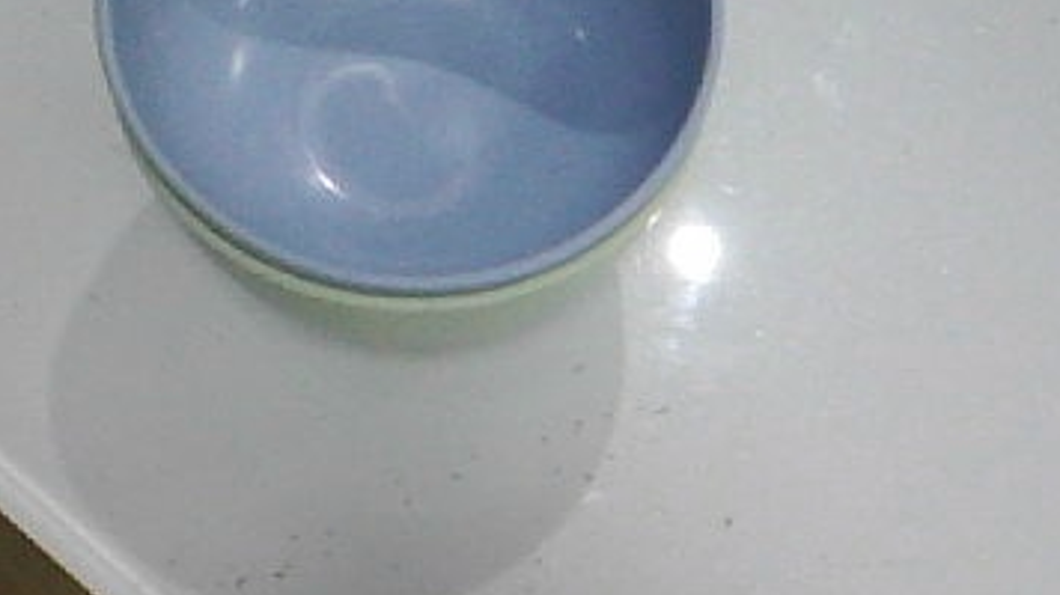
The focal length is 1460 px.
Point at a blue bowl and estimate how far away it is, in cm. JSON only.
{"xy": [406, 4], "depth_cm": 37.6}
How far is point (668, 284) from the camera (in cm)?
37.6
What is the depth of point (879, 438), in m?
0.360
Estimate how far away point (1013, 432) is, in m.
0.362
